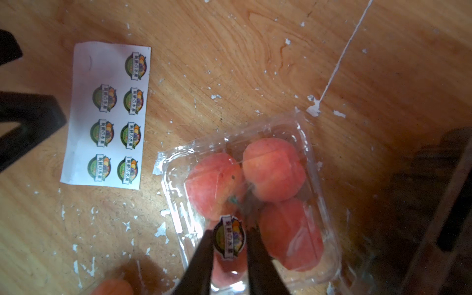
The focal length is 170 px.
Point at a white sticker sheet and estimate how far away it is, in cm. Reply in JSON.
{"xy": [110, 71], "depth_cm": 15.1}
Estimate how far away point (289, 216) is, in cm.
10.4
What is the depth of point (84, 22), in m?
0.15
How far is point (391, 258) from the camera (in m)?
0.10
